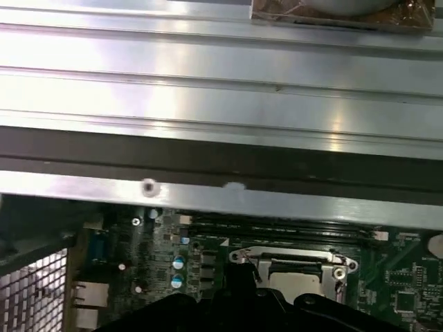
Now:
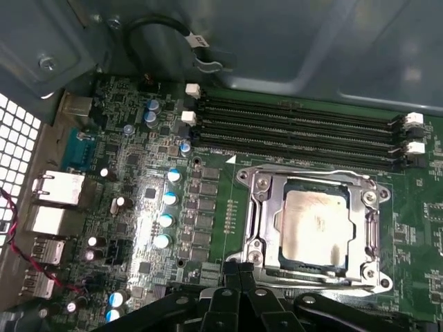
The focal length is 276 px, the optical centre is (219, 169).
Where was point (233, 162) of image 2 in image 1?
[226, 244]
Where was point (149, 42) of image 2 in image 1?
hidden
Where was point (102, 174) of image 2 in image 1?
[121, 268]
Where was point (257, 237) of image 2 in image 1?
hidden
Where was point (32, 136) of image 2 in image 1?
[63, 263]
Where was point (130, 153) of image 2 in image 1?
[140, 242]
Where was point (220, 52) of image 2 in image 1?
hidden
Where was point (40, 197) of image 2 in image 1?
[77, 303]
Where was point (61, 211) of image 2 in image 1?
[96, 311]
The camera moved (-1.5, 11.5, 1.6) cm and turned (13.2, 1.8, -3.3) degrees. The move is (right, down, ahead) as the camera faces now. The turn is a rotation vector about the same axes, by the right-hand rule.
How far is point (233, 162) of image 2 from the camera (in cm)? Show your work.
Same point in image 1: (226, 244)
Lens distortion: small
Without the rotation = (226, 244) rotated by (-13.2, -1.8, 3.3) degrees = (211, 318)
Disparity in y = 318 − 162 = 156 px
Pixels from centre = 318 − 169 = 149 px
Depth = (focal length × move down − pixels from centre × move ahead) ÷ disparity = (276 × 11.5 − 149 × 1.6) ÷ 156 = (3174 − 238.4) ÷ 156 = 2935.6 ÷ 156 = 18.8 cm
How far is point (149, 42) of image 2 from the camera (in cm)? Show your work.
Same point in image 1: hidden, so can't triangulate
Estimated depth ≈ 16.2 cm
